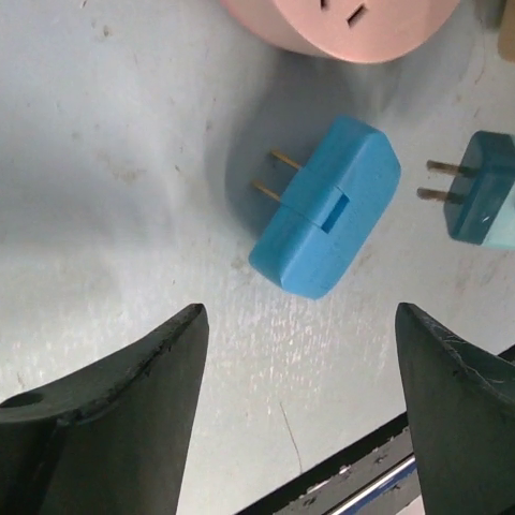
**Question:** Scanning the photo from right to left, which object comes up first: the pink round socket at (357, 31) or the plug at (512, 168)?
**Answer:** the plug

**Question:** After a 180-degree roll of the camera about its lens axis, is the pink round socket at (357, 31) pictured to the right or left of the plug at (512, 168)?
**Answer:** right

